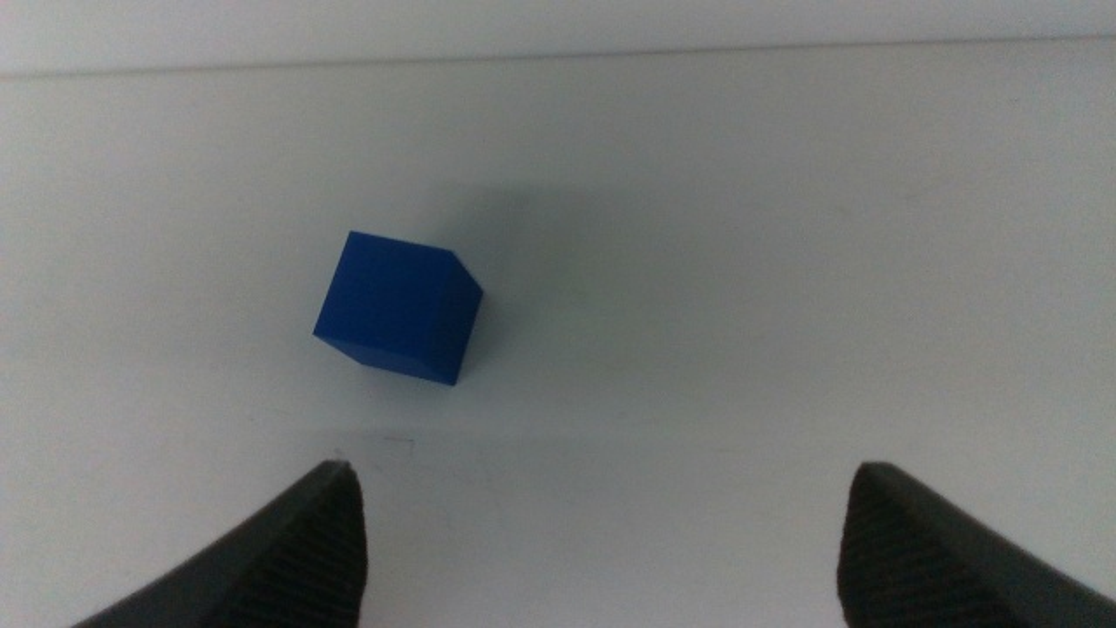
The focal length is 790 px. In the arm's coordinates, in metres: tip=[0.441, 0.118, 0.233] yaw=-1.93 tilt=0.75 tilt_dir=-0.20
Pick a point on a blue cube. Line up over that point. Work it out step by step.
Blue cube: pixel (396, 316)
Spot straight below the gripper: (656, 601)
Error right in the picture ~ -0.101 m
Error up in the picture ~ 0.110 m
Picture right, in the arm's axes = (cos(yaw), sin(yaw)) = (cos(-1.93), sin(-1.93)) = (-0.352, -0.936)
Picture up, in the arm's axes = (-sin(yaw), cos(yaw)) = (0.936, -0.352)
Move = error right * picture right + error up * picture up = -0.101 * (-0.352, -0.936) + 0.110 * (0.936, -0.352) = (0.139, 0.056) m
Target = tip + move = (0.441, 0.118) + (0.139, 0.056) = (0.580, 0.174) m
Distance to move = sqrt(0.139**2 + 0.056**2) = 0.150 m
Lined up before moving (within 0.02 m)? 0.150 >= 0.02, so no
